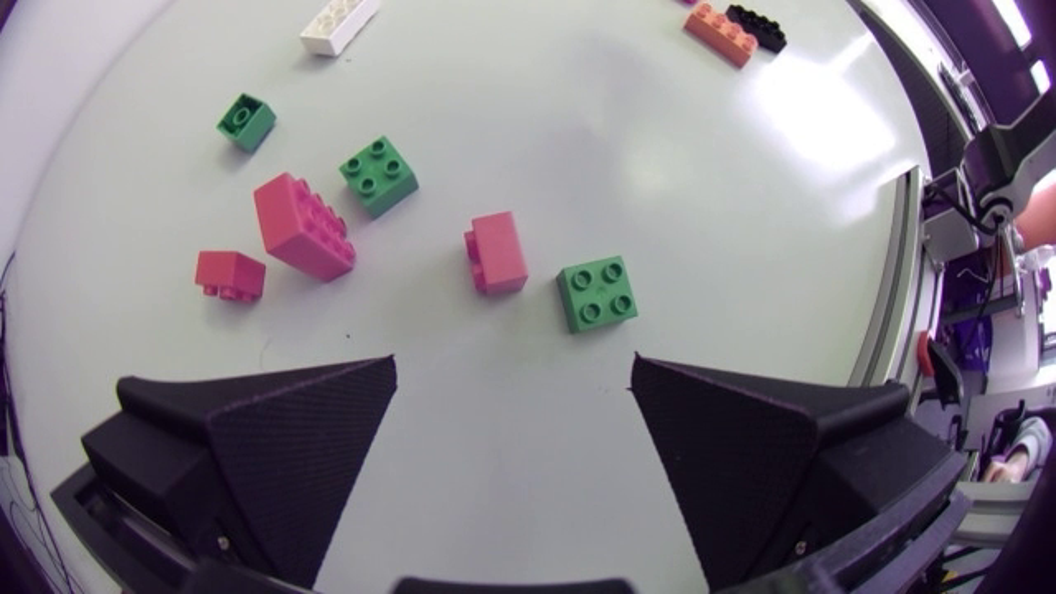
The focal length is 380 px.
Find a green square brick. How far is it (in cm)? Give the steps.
Pixel: (596, 296)
Endpoints: (563, 303), (628, 285)
Apparent size = sqrt((628 - 563)^2 + (303 - 285)^2) = 67 px
Physical size: about 3.3 cm
Depth = focal length * physical size / apparent size = 380 * 3.3 / 67 = 18.7 cm
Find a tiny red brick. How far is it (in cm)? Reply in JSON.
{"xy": [228, 274], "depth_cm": 15.5}
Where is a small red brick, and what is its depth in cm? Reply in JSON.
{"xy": [497, 253], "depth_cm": 16.4}
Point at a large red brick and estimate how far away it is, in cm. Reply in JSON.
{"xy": [304, 226], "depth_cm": 13.4}
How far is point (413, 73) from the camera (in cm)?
22.1
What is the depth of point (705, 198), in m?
0.211
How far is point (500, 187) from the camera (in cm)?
20.5
